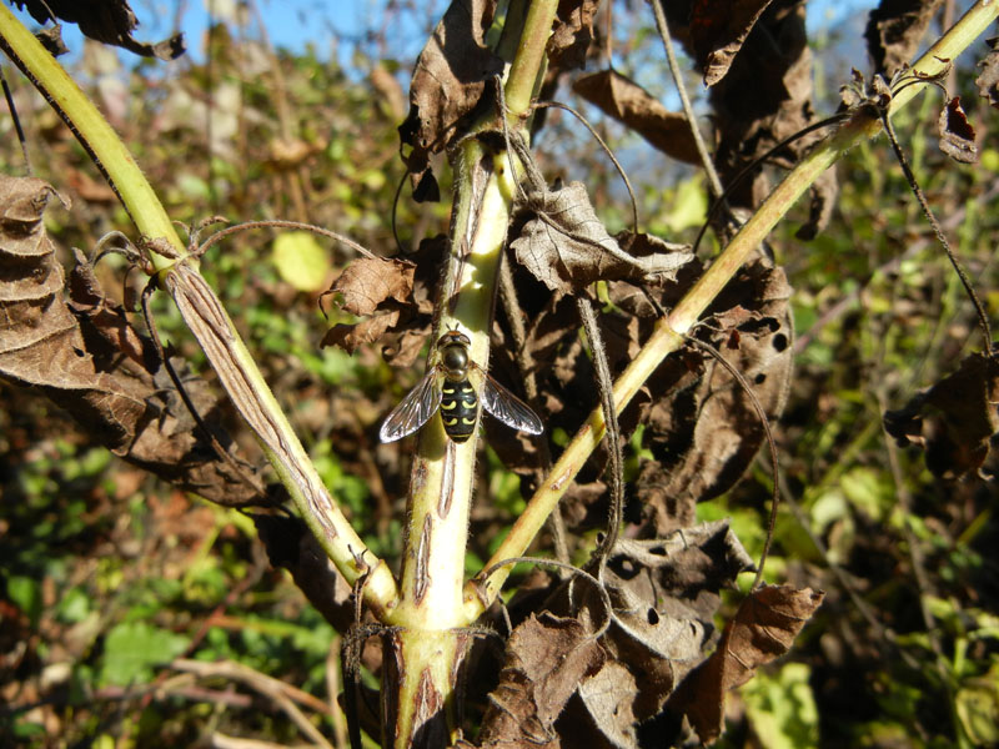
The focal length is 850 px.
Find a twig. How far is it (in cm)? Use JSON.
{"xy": [611, 430], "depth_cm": 9.5}
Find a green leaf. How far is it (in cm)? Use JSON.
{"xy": [137, 652], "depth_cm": 20.7}
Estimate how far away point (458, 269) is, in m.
0.102
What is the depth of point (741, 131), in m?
0.133
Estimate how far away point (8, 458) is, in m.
0.293
